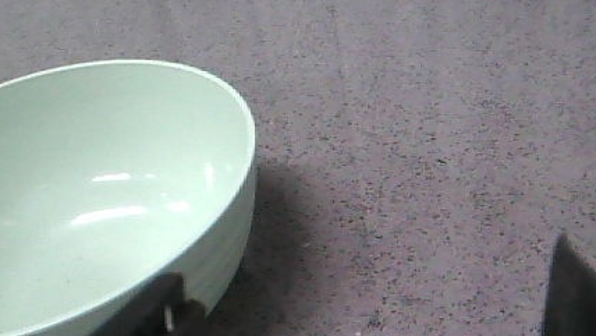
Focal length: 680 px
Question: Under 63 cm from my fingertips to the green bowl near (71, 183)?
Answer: yes

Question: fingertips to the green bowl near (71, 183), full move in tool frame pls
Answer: 17.4 cm left, 10.3 cm down and 27.3 cm forward

